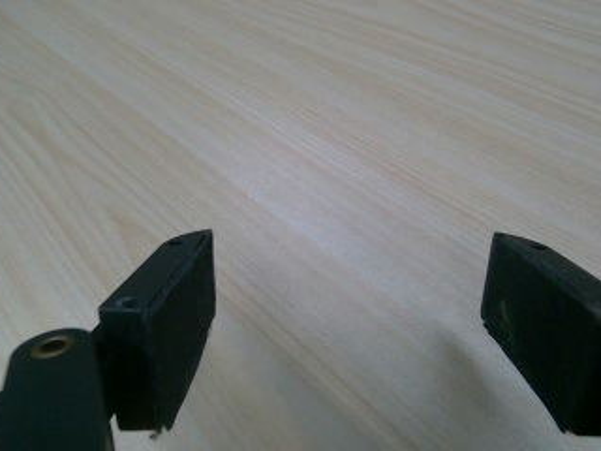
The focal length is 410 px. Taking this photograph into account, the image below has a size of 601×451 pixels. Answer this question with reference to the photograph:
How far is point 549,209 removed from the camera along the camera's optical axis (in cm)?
13.4

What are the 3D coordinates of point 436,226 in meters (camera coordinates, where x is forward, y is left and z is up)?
(0.135, -0.045, 0.000)

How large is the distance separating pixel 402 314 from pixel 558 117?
0.104 m

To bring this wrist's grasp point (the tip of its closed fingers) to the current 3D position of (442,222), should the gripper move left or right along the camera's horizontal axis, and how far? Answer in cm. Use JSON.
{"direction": "right", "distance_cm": 3.6}

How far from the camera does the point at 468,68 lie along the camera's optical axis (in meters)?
0.178

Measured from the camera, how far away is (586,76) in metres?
0.167

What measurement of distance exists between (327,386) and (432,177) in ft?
0.267

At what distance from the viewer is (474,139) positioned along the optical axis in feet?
0.505

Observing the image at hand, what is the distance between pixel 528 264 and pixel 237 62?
0.166 metres

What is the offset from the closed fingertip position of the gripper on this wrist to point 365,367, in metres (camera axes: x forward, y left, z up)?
(0.001, -0.007, -0.033)

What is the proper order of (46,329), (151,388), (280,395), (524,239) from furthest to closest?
(46,329) → (280,395) → (524,239) → (151,388)

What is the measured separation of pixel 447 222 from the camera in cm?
13.5

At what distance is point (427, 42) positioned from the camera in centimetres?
19.1

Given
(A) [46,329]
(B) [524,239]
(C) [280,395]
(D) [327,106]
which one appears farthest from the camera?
(D) [327,106]

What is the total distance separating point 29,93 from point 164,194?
11.0cm

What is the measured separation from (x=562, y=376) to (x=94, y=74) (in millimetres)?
228

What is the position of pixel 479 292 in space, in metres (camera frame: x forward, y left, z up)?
(0.121, -0.054, -0.020)

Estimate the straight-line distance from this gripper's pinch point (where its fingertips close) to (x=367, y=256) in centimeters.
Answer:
2.3

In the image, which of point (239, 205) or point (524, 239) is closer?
point (524, 239)

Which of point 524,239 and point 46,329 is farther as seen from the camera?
point 46,329

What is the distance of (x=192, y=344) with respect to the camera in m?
0.082

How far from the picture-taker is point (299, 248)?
13.7 centimetres

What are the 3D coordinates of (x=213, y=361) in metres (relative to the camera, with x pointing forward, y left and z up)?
(0.120, 0.025, -0.040)

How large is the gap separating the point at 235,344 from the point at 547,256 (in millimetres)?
85

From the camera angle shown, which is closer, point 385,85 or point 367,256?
point 367,256

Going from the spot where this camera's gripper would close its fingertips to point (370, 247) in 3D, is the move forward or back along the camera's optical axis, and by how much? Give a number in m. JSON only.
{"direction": "forward", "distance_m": 0.022}

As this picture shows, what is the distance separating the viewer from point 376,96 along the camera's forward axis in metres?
0.174
